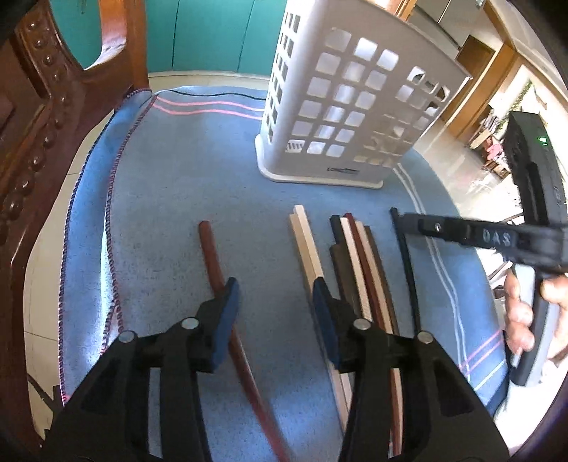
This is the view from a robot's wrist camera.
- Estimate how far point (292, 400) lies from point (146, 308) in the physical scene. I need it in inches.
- ~3.9 inches
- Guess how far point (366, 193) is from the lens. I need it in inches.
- ~7.7 inches
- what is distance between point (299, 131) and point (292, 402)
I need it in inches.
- ~6.8 inches
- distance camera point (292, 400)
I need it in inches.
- ~3.8 inches
